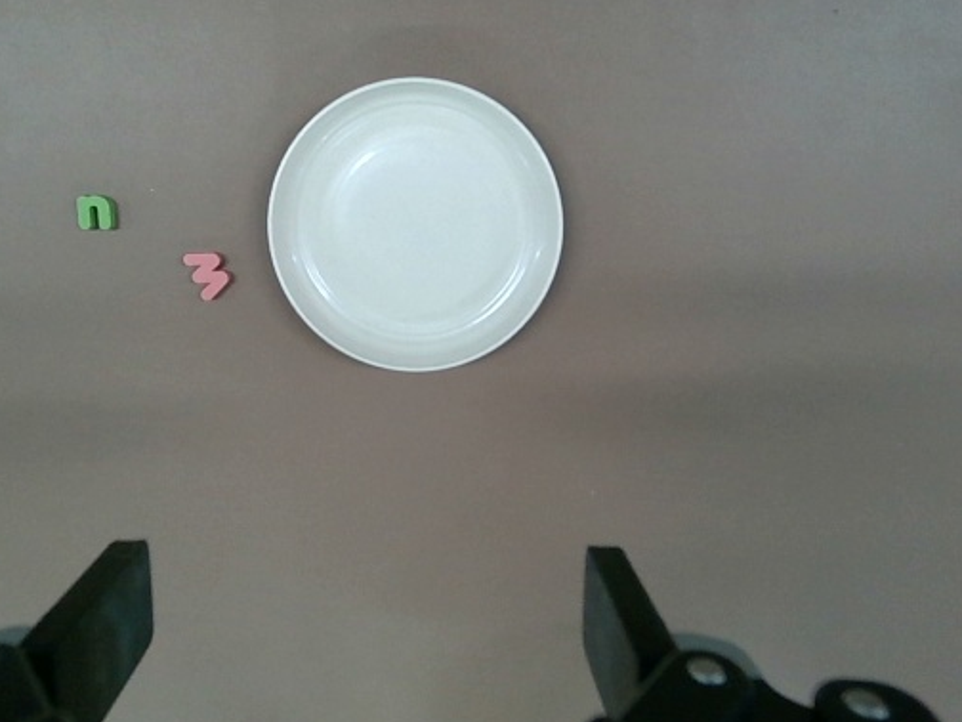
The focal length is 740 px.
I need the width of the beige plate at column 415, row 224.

Around 0.199 meters

